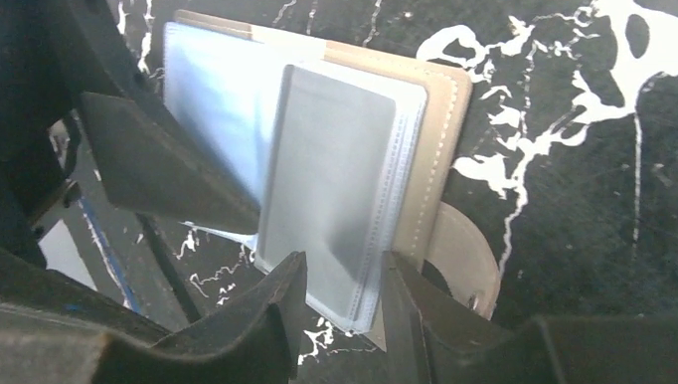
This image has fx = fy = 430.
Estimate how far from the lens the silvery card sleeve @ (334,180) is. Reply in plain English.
I'd say 160 millimeters.
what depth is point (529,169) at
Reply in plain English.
121 millimeters, roughly.
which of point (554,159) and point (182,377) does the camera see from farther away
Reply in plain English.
I'd go with point (554,159).
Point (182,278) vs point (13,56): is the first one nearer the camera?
Nope
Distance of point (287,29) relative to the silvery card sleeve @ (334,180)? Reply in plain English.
Straight line: 66 millimeters.
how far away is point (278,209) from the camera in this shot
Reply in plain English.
182 millimeters, roughly.
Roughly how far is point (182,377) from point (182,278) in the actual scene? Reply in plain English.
253 millimeters
